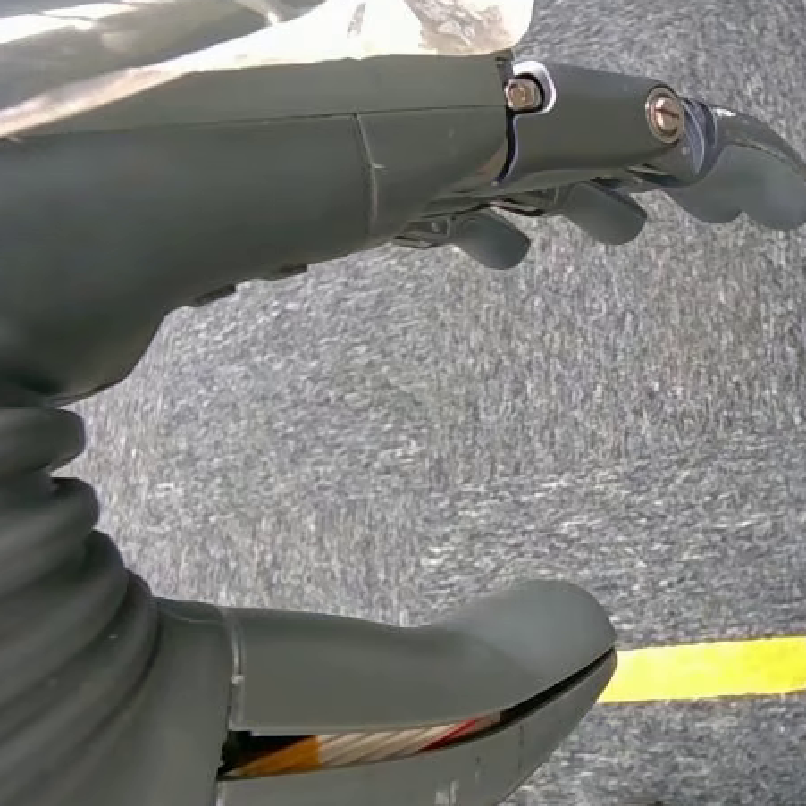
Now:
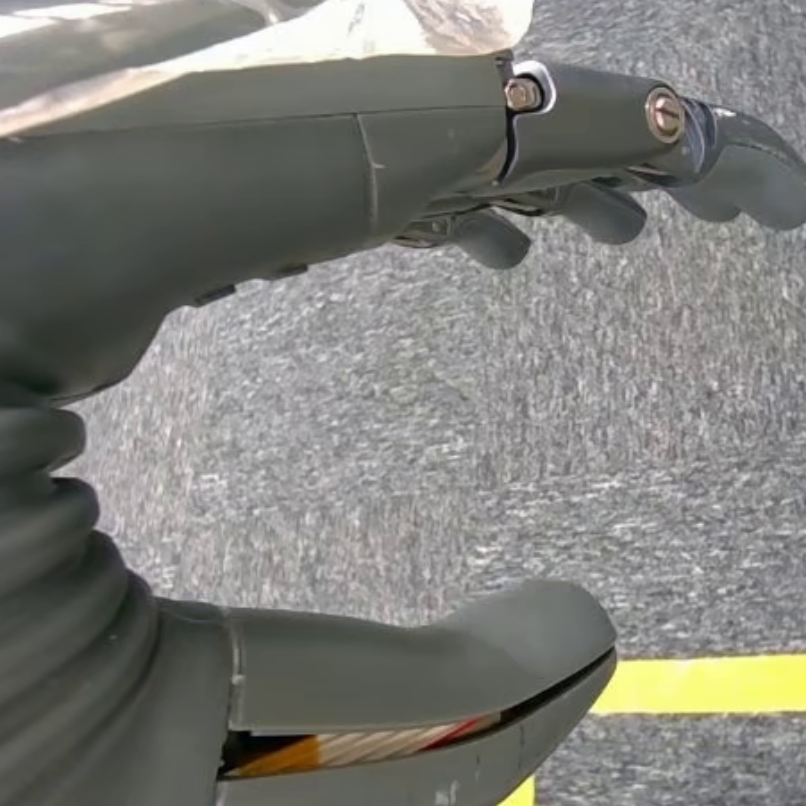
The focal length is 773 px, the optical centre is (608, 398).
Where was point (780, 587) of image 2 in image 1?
[717, 577]
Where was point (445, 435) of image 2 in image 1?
[399, 439]
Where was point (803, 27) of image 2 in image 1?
[738, 44]
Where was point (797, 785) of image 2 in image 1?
[735, 765]
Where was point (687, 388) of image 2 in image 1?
[630, 390]
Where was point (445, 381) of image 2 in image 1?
[399, 387]
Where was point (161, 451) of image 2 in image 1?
[116, 461]
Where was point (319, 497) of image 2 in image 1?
[274, 503]
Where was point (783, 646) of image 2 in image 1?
[721, 633]
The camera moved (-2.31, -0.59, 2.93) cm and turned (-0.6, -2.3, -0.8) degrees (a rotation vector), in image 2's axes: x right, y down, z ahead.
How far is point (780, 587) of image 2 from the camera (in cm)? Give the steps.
In image 1: (717, 577)
Lens distortion: small
Corrected for the turn = (717, 577) rotated by (0.6, 2.3, 0.8) degrees = (746, 571)
Parallax in x = 746 - 780 = -34 px
Pixels from centre = 746 - 608 = 138 px
Depth = (focal length * move right - pixels from centre * move ahead) / parallax = (773 * (-2.31) - 138 * 2.93) / (-34) = (-1785.63 - 404.34) / (-34) = -2189.97 / (-34) = 64.4 cm
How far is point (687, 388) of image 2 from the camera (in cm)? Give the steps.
In image 1: (630, 390)
Lens distortion: small
Corrected for the turn = (630, 390) rotated by (0.6, 2.3, 0.8) degrees = (661, 382)
Parallax in x = 661 - 687 = -26 px
Pixels from centre = 661 - 608 = 53 px
Depth = (focal length * move right - pixels from centre * move ahead) / parallax = (773 * (-2.31) - 53 * 2.93) / (-26) = (-1785.63 - 155.29) / (-26) = -1940.92 / (-26) = 74.7 cm
